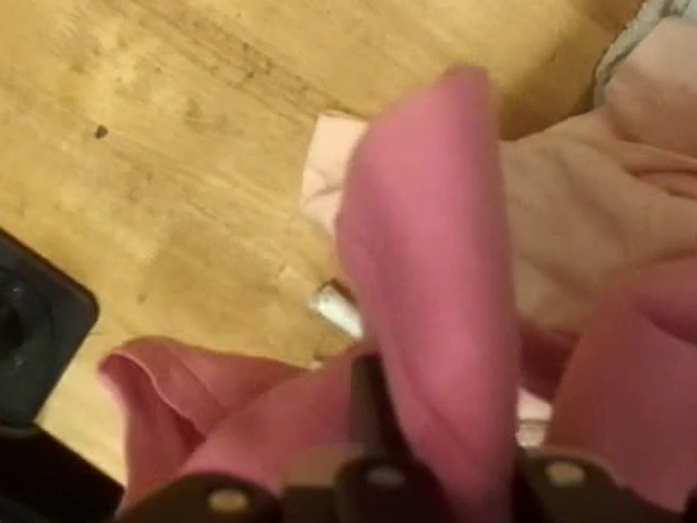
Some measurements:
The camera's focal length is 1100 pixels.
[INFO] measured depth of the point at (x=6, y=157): 49 cm
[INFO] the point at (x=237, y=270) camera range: 49 cm
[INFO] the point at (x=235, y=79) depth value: 46 cm
